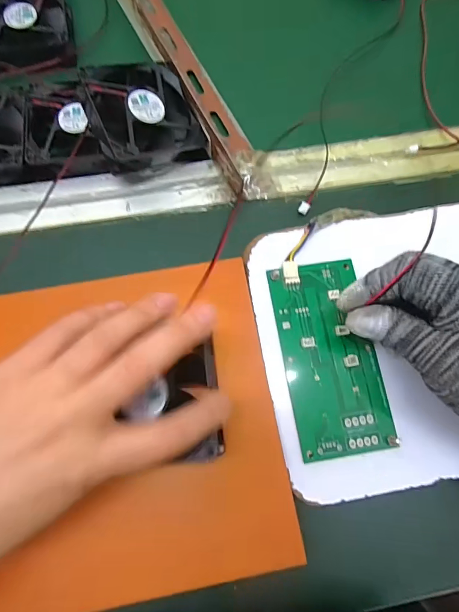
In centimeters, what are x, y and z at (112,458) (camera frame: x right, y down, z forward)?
(-5.4, 7.0, 17.7)

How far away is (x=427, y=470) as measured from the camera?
0.26 m

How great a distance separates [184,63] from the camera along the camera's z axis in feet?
1.19

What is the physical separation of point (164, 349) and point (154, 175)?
0.659 ft

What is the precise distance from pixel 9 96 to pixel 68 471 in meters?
0.31

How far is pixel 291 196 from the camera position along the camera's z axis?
12.94 inches

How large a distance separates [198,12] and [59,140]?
0.34m

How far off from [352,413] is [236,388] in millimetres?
80

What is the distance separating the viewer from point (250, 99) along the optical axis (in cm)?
54.8

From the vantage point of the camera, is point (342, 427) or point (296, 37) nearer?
point (342, 427)

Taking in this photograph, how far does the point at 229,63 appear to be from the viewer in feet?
1.77

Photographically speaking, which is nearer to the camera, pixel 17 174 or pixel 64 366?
pixel 64 366

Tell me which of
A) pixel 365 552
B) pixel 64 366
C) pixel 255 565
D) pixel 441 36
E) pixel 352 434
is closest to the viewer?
pixel 64 366

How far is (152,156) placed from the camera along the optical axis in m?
0.30

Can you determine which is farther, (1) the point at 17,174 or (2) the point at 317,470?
(1) the point at 17,174

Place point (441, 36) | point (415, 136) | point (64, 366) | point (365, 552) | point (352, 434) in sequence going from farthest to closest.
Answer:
point (441, 36), point (415, 136), point (365, 552), point (352, 434), point (64, 366)

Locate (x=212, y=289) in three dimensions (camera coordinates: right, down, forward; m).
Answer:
(-0.012, -0.012, 0.279)

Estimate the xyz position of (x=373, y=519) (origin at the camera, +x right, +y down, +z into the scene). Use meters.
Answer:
(0.116, 0.172, 0.313)

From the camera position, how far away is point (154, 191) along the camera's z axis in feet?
1.07

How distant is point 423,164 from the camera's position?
34.1cm

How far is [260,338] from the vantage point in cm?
27.5

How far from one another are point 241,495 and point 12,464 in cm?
13.8

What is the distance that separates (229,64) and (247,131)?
91 millimetres
